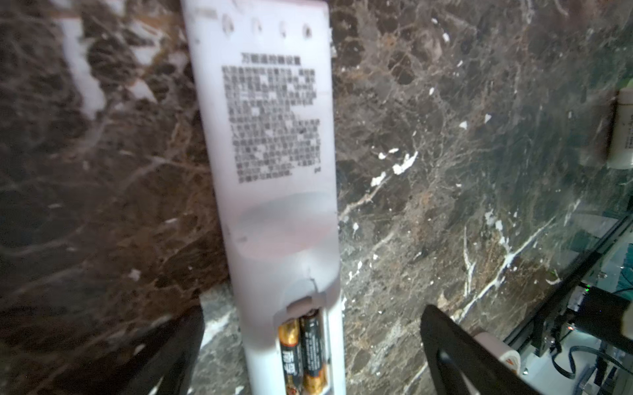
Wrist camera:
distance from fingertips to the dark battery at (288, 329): 1 cm
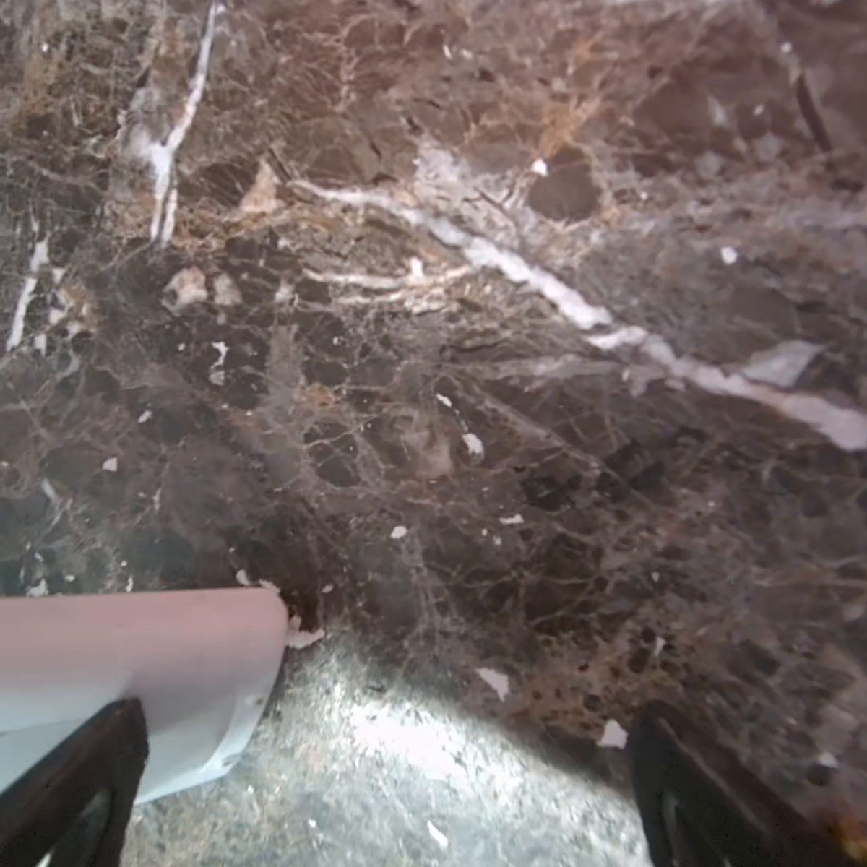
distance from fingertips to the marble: 9 cm
